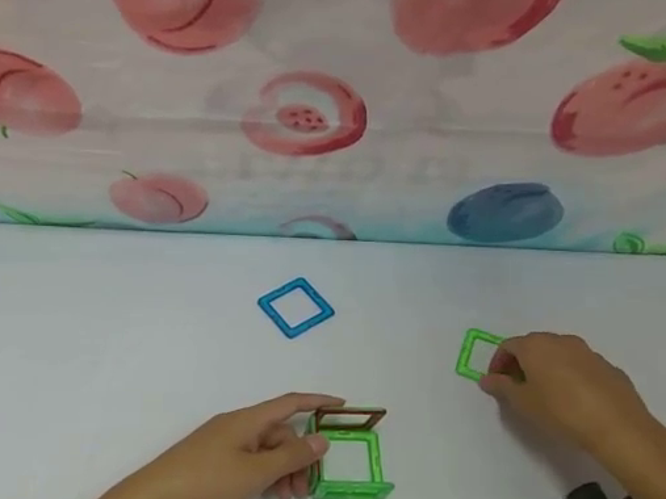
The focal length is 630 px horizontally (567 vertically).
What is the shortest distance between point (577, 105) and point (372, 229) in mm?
227

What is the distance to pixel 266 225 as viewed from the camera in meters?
0.635

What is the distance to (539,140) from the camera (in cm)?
52.0

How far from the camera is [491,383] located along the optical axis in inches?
22.33

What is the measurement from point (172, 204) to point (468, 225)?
0.942 feet

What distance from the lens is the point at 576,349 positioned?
0.513 m

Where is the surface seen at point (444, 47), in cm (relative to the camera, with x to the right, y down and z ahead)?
(7.3, -15.0, 43.3)

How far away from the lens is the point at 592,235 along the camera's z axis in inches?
25.96

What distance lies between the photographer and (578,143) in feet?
1.712

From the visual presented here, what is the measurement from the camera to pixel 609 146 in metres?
0.528

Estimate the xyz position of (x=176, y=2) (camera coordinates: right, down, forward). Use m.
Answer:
(-0.099, -0.174, 0.385)

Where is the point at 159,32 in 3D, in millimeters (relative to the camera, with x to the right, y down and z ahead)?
(-115, -160, 405)

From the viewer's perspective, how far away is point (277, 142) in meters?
0.511

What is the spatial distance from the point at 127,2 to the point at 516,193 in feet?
1.239

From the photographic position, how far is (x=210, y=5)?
1.276ft

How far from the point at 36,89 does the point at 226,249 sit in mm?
260
